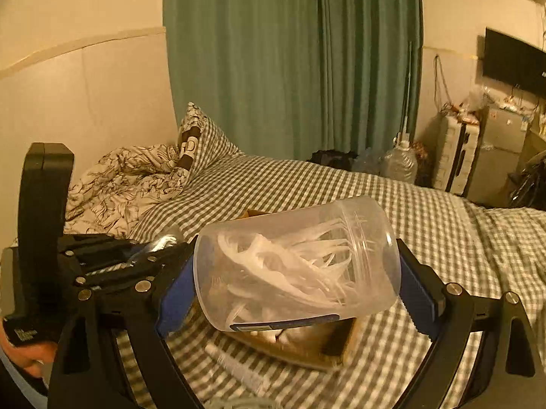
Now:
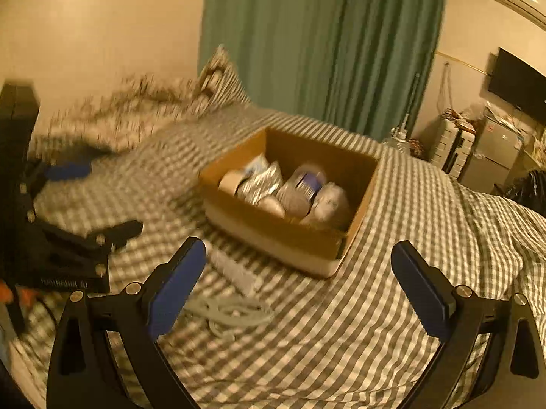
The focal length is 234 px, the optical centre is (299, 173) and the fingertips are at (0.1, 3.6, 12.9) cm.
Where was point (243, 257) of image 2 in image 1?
[248, 356]
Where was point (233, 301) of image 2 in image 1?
[245, 401]
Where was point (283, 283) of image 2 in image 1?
[290, 379]
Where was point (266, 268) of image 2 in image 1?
[272, 366]
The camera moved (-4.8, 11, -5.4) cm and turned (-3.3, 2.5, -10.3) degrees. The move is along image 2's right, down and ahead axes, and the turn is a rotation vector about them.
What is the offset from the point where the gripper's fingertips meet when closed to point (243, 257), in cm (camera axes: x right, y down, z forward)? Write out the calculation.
Match in image 1: (248, 356)
Lens distortion: too large to triangulate
Depth by eye ≈ 32.4 cm
Right of the camera ≈ -8.2 cm
Down from the camera ≈ 12.3 cm
Offset = (right, down, depth) - fingertips = (-8.2, 12.3, 32.4) - (0.1, 3.6, 12.9) = (-8.3, 8.7, 19.5) cm
Between the fingers? no
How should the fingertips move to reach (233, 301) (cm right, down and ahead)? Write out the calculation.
Match in image 1: (245, 401)
Lens distortion: too large to triangulate
Depth by eye ≈ 25.4 cm
Right of the camera ≈ -8.3 cm
Down from the camera ≈ 16.0 cm
Offset = (right, down, depth) - fingertips = (-8.3, 16.0, 25.4) - (0.1, 3.6, 12.9) = (-8.4, 12.4, 12.5) cm
Between the fingers? no
